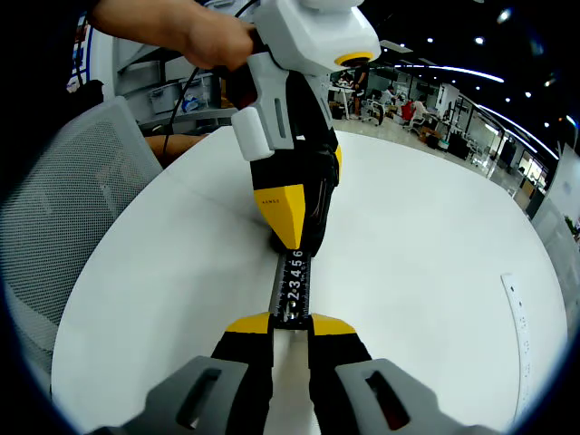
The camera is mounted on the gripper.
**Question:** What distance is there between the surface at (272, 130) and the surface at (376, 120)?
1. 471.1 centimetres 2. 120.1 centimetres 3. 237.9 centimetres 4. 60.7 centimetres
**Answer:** 1.

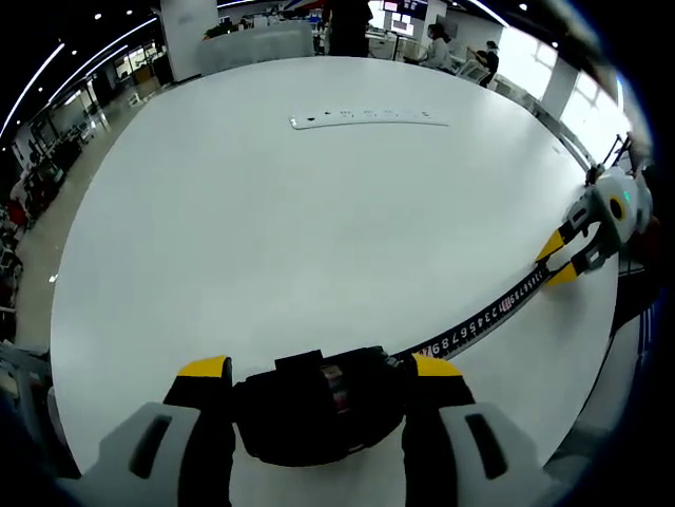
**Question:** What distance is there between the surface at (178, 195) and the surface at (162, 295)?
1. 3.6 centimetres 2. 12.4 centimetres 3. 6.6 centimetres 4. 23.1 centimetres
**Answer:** 2.

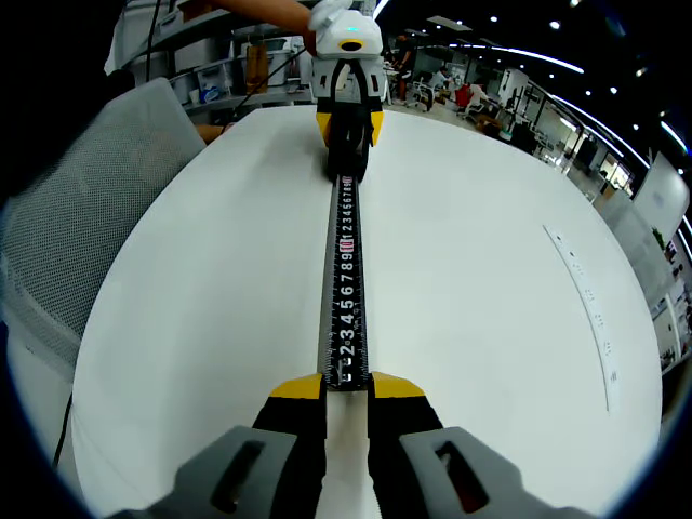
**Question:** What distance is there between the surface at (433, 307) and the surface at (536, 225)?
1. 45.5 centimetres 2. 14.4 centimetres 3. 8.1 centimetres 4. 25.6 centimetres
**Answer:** 4.

